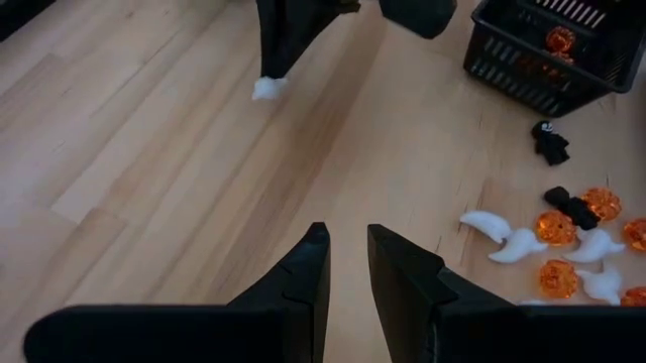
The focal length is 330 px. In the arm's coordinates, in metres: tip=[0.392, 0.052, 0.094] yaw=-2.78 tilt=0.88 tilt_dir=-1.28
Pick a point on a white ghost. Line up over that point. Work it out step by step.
White ghost: pixel (598, 246)
Going straight down, the gripper lands at: (329, 298)
Error right in the picture ≈ 0.173 m
Error up in the picture ≈ 0.033 m
Picture right, in the arm's axes = (cos(yaw), sin(yaw)) = (cos(-2.78), sin(-2.78)) = (-0.935, -0.354)
Picture up, in the arm's axes = (-sin(yaw), cos(yaw)) = (0.354, -0.935)
Move = error right * picture right + error up * picture up = 0.173 * (-0.935, -0.354) + 0.033 * (0.354, -0.935) = (-0.150, -0.092) m
New position = tip + move = (0.392, 0.052) + (-0.150, -0.092) = (0.242, -0.040) m
Length of the move = sqrt((-0.150)^2 + (-0.092)^2) = 0.176 m
Already lined up (within 0.02 m)? 0.176 >= 0.02, so no
